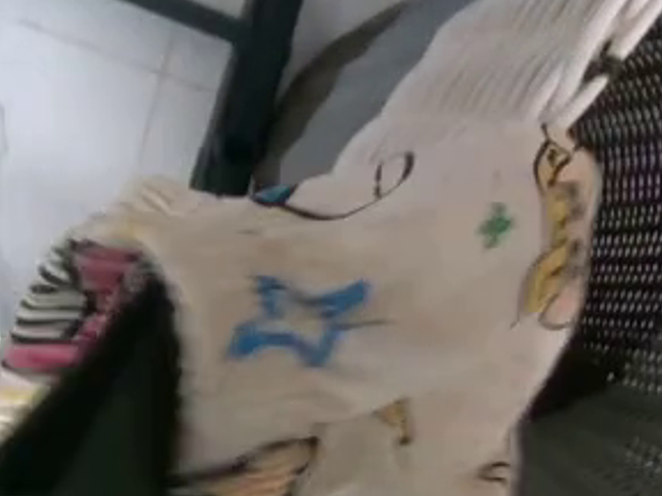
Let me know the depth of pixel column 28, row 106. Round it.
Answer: Looks like 0.55 m.
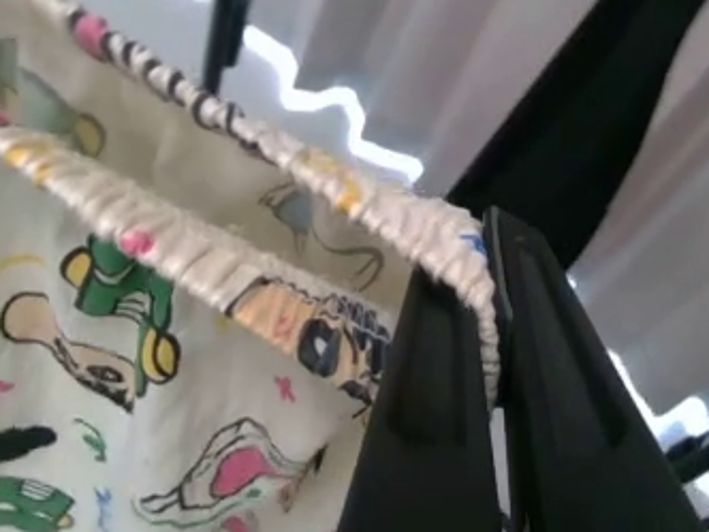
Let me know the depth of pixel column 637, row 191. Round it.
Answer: Looks like 1.03 m.
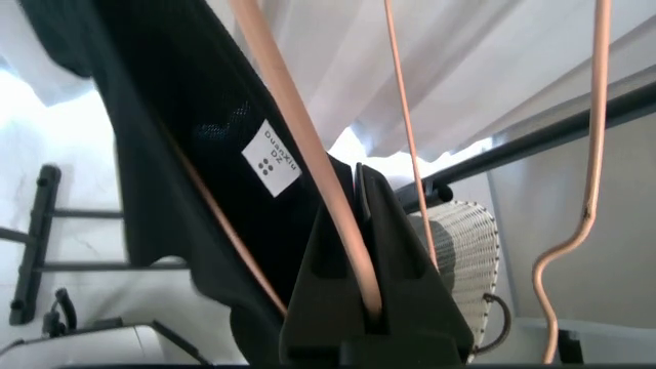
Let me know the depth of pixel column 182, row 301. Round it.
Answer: Looks like 0.95 m.
